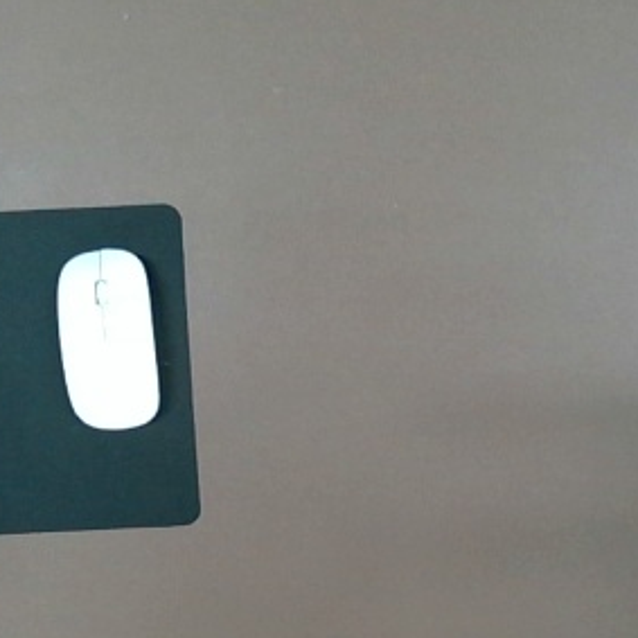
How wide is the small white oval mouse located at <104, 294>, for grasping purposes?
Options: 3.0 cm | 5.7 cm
5.7 cm
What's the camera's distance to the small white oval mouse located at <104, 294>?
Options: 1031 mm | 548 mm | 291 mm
548 mm
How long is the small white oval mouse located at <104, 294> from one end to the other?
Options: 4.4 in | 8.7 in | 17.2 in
4.4 in
